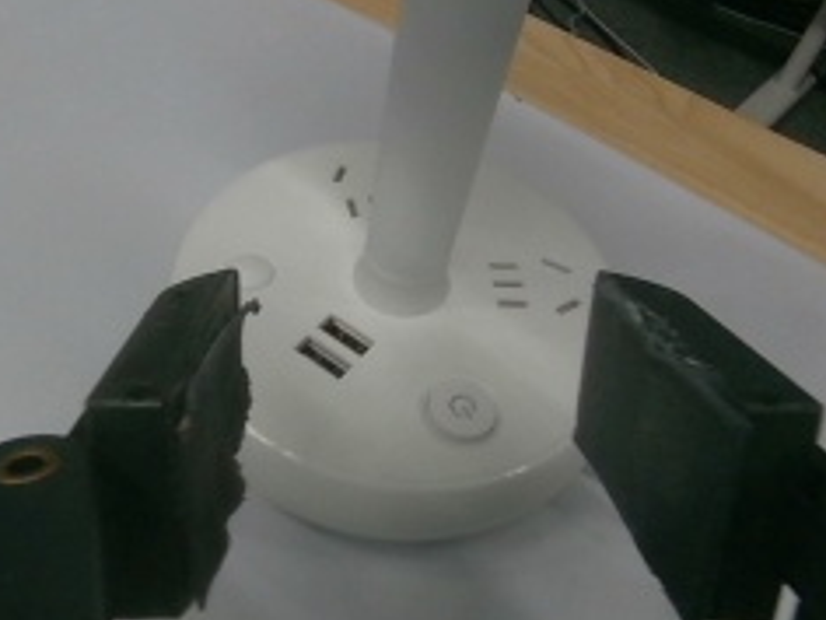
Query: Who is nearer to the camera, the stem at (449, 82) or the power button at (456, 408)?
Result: The stem
